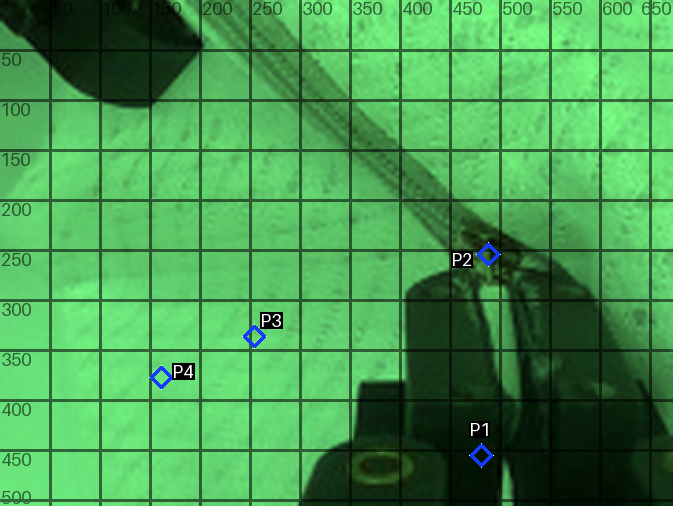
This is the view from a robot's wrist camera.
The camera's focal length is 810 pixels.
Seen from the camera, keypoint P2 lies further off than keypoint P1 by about 0.026 m.
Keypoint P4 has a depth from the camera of 0.148 m.
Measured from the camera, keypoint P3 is 0.142 m away.
